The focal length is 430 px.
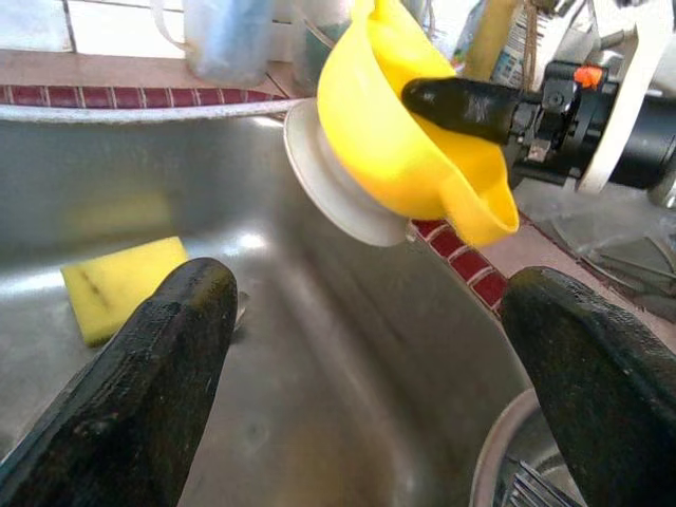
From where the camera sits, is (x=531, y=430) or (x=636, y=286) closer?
(x=531, y=430)

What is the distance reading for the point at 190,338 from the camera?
0.07 meters

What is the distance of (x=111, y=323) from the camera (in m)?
0.31

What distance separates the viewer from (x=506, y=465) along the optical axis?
0.13m

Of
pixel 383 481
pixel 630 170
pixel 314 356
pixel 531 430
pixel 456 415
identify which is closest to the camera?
pixel 531 430

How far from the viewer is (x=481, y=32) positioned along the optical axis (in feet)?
1.54

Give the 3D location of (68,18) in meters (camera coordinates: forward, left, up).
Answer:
(0.315, 0.200, 0.171)

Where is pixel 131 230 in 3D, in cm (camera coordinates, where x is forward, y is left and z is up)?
(35.1, 17.1, 1.6)

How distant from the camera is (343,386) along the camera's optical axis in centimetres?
33.6

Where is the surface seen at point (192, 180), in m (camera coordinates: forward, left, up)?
(0.348, 0.120, 0.058)

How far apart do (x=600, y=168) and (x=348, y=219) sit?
12.6cm

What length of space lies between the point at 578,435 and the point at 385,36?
23.3 centimetres

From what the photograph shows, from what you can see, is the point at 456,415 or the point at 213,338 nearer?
the point at 213,338

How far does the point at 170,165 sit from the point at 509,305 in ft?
0.98

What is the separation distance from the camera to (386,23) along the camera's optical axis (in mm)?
243

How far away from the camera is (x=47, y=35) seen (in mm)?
315

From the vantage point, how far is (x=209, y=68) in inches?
13.08

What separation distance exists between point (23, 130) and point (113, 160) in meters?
0.05

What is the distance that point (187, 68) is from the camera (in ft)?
1.14

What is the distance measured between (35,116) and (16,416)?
0.19 m

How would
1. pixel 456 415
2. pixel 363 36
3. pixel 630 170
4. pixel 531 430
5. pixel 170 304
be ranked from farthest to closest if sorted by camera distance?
pixel 456 415, pixel 630 170, pixel 363 36, pixel 531 430, pixel 170 304

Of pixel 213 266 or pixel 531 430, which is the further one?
pixel 531 430

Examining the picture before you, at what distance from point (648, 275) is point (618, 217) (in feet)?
0.25
